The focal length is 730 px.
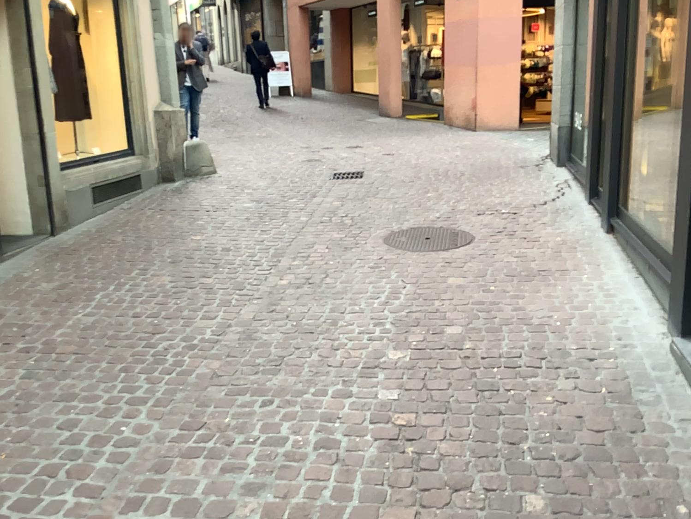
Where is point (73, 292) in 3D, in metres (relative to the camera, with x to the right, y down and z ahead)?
(-1.81, 0.22, 4.84)

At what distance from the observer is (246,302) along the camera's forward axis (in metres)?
4.52

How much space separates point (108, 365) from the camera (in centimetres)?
371

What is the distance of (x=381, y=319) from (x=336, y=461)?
1439 mm

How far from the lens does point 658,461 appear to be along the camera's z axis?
2.65m

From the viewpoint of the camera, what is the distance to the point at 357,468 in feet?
8.92

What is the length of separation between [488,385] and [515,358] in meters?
0.32

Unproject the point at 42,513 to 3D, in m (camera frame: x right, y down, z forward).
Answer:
(-1.05, 0.88, 2.53)

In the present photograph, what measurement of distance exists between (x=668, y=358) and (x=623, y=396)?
458mm

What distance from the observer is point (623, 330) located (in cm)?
374

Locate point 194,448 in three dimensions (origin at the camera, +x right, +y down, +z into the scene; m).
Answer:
(-0.60, 0.75, 2.92)

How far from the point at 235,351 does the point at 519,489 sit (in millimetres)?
1766

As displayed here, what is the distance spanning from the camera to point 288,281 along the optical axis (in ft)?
16.0

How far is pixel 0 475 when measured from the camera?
2.76m

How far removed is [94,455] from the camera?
2.89 metres

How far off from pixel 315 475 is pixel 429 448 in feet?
1.50

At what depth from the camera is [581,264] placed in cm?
477
